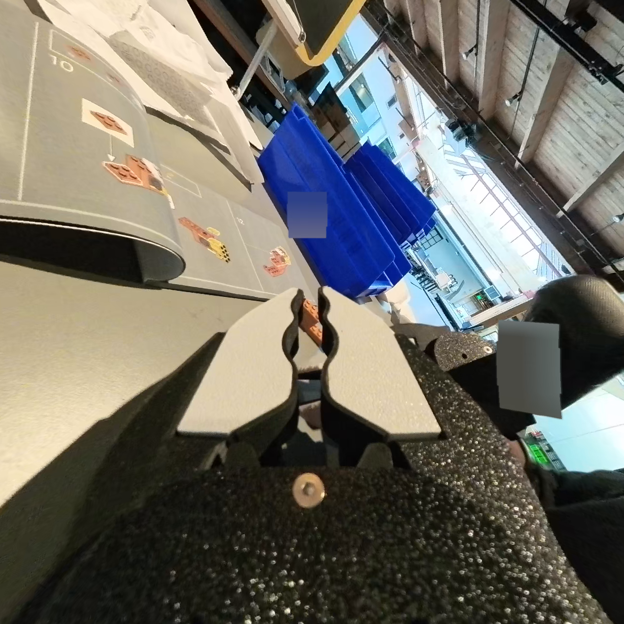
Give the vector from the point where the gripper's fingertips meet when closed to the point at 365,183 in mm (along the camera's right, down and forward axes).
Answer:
(151, -350, 595)

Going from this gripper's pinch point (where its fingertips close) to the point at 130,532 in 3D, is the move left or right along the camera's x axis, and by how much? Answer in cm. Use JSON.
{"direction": "left", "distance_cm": 2.9}

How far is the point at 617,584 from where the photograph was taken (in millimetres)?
167

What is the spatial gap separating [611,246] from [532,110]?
2619 millimetres

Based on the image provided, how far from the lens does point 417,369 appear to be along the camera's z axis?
0.263 feet

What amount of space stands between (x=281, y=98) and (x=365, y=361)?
2.061 m

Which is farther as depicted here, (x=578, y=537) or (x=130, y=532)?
(x=578, y=537)

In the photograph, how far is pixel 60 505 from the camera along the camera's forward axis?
87mm

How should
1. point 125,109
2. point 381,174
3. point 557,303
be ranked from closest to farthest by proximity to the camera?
point 557,303
point 125,109
point 381,174

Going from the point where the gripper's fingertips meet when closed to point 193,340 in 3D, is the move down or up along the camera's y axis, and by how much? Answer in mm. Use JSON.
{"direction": "down", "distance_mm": 28}

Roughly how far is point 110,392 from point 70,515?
1.69 inches

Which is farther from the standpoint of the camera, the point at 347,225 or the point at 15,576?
the point at 347,225

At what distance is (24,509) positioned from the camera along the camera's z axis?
3.19 inches

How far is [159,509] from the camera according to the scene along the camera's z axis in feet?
0.152

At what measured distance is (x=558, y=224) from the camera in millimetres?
4865

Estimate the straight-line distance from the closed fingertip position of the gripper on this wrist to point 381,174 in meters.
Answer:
0.706

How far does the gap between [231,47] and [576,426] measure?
4912 millimetres

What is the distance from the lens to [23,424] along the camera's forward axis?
0.090 metres

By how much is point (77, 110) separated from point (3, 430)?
0.145 metres

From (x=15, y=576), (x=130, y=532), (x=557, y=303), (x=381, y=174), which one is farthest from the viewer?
(x=381, y=174)

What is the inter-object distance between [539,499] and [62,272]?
15.33 inches

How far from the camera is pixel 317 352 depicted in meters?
0.270

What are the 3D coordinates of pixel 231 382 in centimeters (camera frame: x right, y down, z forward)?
(-2.3, 2.0, 7.5)

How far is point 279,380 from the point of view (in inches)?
2.99

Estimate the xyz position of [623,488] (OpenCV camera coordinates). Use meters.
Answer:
(0.272, 0.155, 0.229)

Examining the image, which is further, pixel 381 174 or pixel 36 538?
pixel 381 174

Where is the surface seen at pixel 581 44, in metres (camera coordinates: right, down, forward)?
(2.617, -2.601, 2.541)
